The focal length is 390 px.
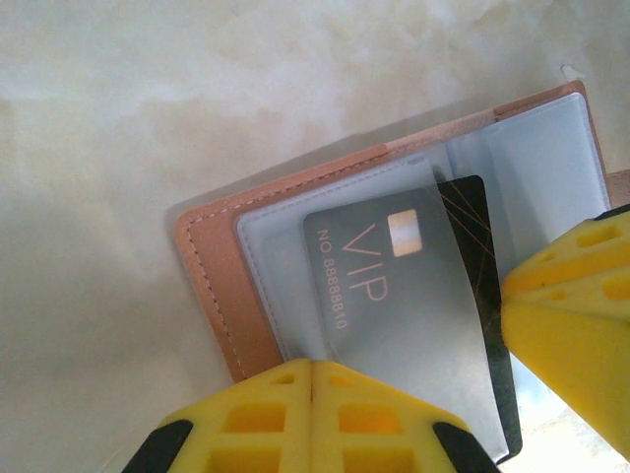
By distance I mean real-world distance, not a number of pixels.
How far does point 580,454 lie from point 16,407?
0.642 feet

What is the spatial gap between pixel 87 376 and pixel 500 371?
10.9 centimetres

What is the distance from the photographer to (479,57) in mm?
131

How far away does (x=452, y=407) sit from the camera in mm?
109

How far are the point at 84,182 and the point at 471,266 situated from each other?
0.099 m

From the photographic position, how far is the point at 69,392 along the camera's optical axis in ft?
0.256

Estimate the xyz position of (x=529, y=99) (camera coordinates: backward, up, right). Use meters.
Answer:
(-0.137, 0.050, 0.079)

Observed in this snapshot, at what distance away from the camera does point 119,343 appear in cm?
8.2

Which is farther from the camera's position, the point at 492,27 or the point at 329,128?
the point at 492,27

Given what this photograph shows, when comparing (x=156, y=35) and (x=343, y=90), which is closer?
(x=156, y=35)

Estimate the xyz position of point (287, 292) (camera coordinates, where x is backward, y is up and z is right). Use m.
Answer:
(-0.093, -0.013, -0.005)

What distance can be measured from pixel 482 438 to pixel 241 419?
0.263 ft

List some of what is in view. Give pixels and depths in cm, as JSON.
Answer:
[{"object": "dark VIP credit card", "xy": [413, 297], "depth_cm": 10.3}]

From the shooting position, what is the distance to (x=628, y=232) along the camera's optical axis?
0.324 feet

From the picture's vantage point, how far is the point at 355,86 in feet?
0.356

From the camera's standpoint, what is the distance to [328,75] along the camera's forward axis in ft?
0.343

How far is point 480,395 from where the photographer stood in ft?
0.367

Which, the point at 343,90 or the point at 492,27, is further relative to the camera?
the point at 492,27
